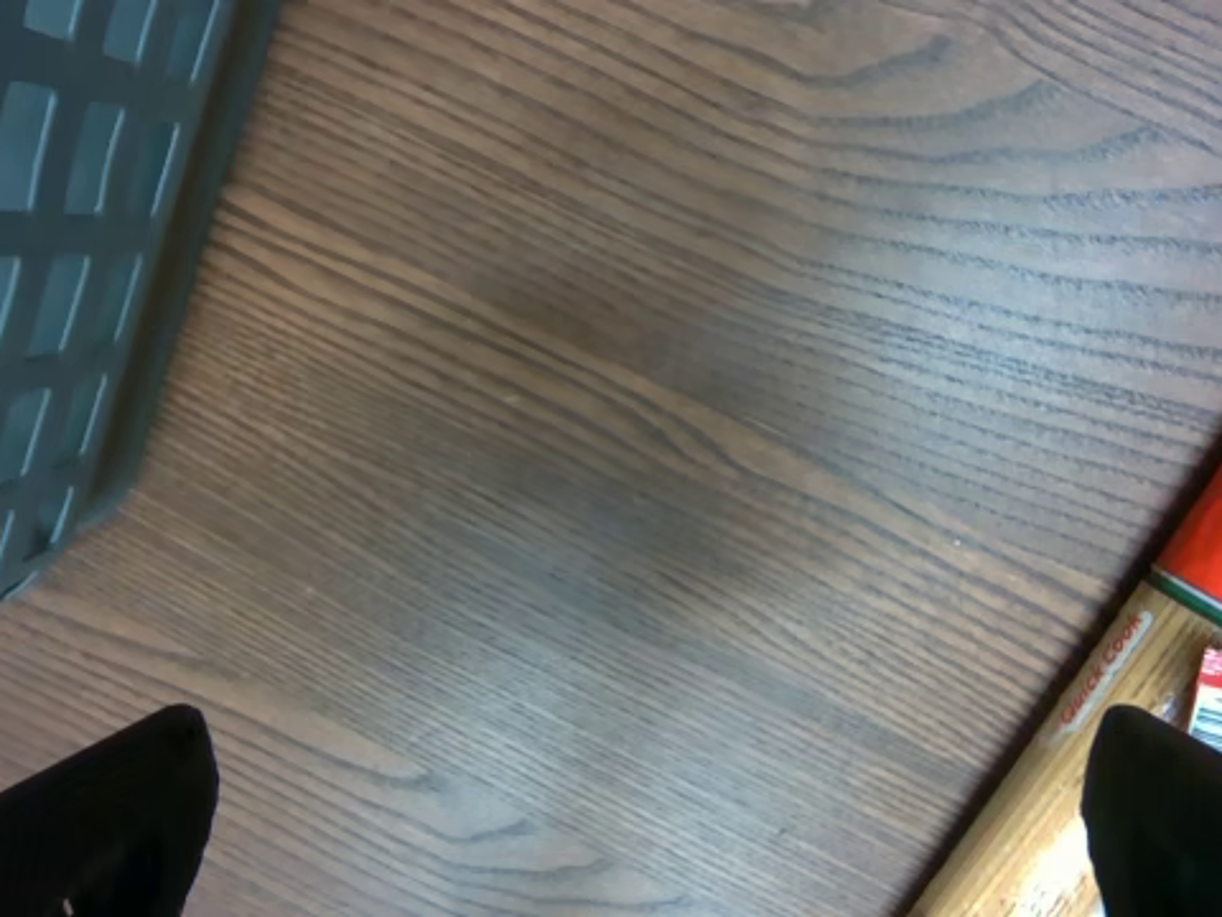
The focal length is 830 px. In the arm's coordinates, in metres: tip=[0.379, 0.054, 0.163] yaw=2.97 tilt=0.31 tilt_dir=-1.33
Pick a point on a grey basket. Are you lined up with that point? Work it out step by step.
Grey basket: pixel (31, 118)
Where the gripper would land: (702, 473)
Gap right in the image ≈ -0.134 m
Gap up in the image ≈ 0.087 m
Image right, in the arm's axes = (cos(yaw), sin(yaw)) = (cos(2.97), sin(2.97)) = (-0.985, 0.171)
Image up, in the arm's axes = (-sin(yaw), cos(yaw)) = (-0.171, -0.985)
Move = gap right × image right + gap up × image up = -0.134 × (-0.985, 0.171) + 0.087 × (-0.171, -0.985) = (0.117, -0.109) m
Goal = tip + move = (0.379, 0.054) + (0.117, -0.109) = (0.496, -0.055) m
Distance to move = √(0.117² + (-0.109)²) = 0.160 m
Lined up (within 0.02 m)? 0.160 ≥ 0.02, so no
